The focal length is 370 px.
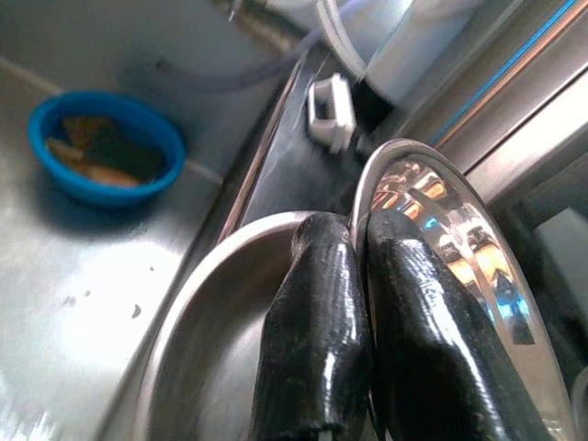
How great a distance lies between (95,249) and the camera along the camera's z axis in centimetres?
38.9

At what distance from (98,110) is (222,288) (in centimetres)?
42.2

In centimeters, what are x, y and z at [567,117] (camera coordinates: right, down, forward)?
(17.0, -6.0, 22.6)

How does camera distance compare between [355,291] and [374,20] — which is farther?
[374,20]

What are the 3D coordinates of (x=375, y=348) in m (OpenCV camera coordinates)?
(0.015, 0.024, 0.065)

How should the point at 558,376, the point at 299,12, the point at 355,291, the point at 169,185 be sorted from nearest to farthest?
the point at 355,291 → the point at 558,376 → the point at 299,12 → the point at 169,185

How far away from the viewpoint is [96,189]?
0.388 m

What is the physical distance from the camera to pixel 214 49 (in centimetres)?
41.5

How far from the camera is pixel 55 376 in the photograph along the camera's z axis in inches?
11.98

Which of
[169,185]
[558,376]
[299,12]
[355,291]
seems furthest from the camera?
[169,185]

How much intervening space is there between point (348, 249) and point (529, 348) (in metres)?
0.159

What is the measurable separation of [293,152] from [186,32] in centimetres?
23.3

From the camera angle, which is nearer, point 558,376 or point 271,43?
point 558,376

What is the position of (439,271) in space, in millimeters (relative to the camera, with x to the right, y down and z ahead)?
(26, 10, 66)

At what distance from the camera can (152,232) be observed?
436mm

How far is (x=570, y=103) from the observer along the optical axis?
221mm

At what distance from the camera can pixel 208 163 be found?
20.04 inches

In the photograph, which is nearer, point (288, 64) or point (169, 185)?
point (288, 64)

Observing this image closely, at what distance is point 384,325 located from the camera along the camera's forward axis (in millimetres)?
64

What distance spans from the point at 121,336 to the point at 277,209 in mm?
229

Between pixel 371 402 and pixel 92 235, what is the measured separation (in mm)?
406

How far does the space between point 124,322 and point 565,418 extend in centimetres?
34.8

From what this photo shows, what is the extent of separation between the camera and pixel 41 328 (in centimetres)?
32.3
